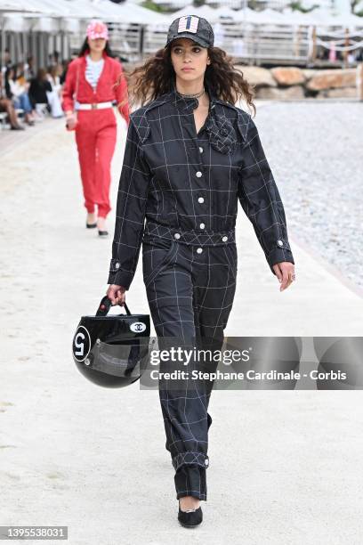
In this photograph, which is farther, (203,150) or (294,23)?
(294,23)

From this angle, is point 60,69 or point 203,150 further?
point 60,69

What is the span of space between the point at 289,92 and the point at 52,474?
38063 millimetres

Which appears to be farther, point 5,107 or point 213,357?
point 5,107

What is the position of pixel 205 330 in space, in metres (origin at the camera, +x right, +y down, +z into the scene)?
(0.09, 0.21, 4.46)

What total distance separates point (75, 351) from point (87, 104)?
6.22 meters

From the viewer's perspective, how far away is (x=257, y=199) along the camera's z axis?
173 inches

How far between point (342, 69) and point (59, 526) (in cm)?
4311

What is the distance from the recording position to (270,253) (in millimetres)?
4410

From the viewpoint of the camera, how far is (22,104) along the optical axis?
2688cm

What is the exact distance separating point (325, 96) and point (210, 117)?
3900cm

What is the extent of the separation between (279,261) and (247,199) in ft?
0.82

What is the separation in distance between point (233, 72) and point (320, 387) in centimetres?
207

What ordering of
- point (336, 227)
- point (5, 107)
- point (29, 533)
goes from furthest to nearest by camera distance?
point (5, 107), point (336, 227), point (29, 533)

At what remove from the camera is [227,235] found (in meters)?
4.34

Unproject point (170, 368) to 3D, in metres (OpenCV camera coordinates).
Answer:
(-0.04, 0.32, 4.16)

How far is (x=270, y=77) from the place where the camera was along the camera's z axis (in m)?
41.5

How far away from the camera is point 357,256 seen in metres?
10.4

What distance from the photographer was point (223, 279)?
4363 mm

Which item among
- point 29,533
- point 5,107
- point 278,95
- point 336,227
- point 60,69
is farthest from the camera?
point 278,95

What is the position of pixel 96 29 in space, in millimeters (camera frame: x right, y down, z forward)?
(-692, -1975, 10062)

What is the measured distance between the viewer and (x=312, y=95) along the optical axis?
42.9 meters

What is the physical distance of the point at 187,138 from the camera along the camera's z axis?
4309mm
